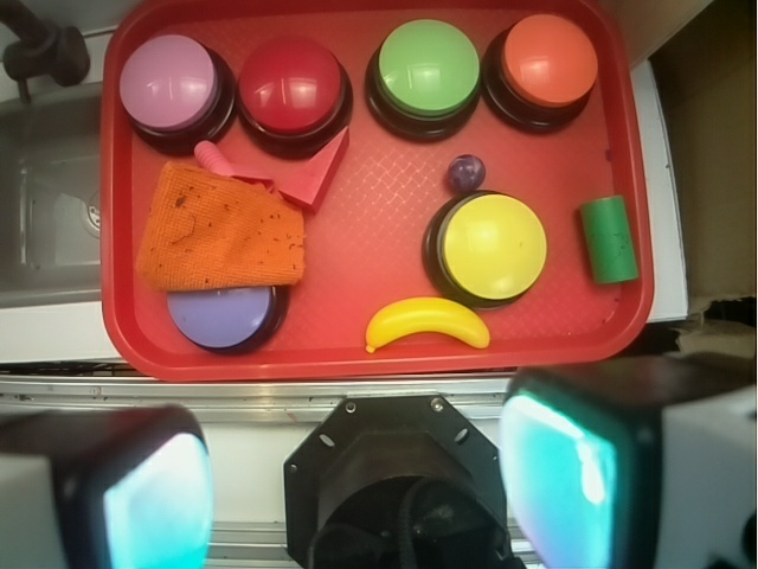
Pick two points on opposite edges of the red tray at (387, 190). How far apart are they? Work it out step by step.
Actual size ≈ 41.0 cm
Edges: (102, 190), (644, 190)
Apparent size = 644 − 102 = 542 px
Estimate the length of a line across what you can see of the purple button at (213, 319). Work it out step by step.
Actual size ≈ 6.3 cm
Edges: (175, 322), (268, 315)
Apparent size = √((268 − 175)² + (322 − 315)²) = 93 px
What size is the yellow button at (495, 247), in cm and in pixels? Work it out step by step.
Actual size ≈ 7.0 cm
Edges: (495, 195), (495, 299)
Apparent size = 299 − 195 = 104 px
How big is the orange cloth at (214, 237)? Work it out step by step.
Actual size ≈ 9.7 cm
Edges: (148, 220), (304, 262)
Apparent size = √((304 − 148)² + (262 − 220)²) = 162 px
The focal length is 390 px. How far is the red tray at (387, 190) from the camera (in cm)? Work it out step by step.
Distance from the camera = focal length × actual size ÷ apparent size = 390 × 41.0 ÷ 542 = 29.5 cm
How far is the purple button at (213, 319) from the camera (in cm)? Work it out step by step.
Distance from the camera = focal length × actual size ÷ apparent size = 390 × 6.3 ÷ 93 = 26.4 cm
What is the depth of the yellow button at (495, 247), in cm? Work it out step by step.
Distance from the camera = focal length × actual size ÷ apparent size = 390 × 7.0 ÷ 104 = 26.2 cm
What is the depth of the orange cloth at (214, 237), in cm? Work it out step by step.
Distance from the camera = focal length × actual size ÷ apparent size = 390 × 9.7 ÷ 162 = 23.4 cm
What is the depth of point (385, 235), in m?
0.292
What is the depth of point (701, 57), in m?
0.279
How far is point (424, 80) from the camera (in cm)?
26.3
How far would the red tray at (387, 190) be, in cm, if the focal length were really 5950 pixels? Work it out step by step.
Distance from the camera = focal length × actual size ÷ apparent size = 5950 × 41.0 ÷ 542 = 450.1 cm
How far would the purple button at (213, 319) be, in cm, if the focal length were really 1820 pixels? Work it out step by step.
Distance from the camera = focal length × actual size ÷ apparent size = 1820 × 6.3 ÷ 93 = 123.3 cm
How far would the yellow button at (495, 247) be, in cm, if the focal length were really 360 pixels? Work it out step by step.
Distance from the camera = focal length × actual size ÷ apparent size = 360 × 7.0 ÷ 104 = 24.2 cm
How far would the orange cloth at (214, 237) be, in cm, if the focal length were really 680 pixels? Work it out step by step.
Distance from the camera = focal length × actual size ÷ apparent size = 680 × 9.7 ÷ 162 = 40.7 cm
